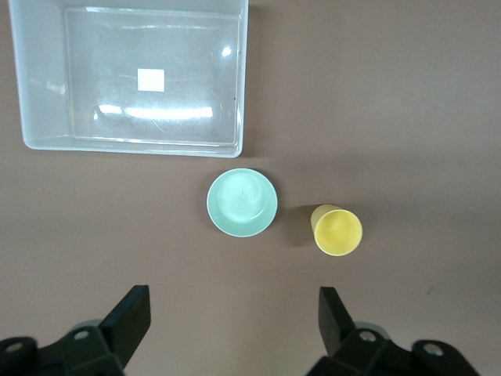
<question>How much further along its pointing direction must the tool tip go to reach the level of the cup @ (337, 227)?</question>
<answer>roughly 38.1 centimeters</answer>
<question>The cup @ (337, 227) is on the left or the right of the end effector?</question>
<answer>right</answer>
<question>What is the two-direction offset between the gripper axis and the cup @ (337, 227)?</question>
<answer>16.1 centimeters to the right, 3.6 centimeters down</answer>
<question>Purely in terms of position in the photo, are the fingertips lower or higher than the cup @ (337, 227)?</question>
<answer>lower</answer>
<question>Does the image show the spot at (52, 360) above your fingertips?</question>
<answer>no</answer>
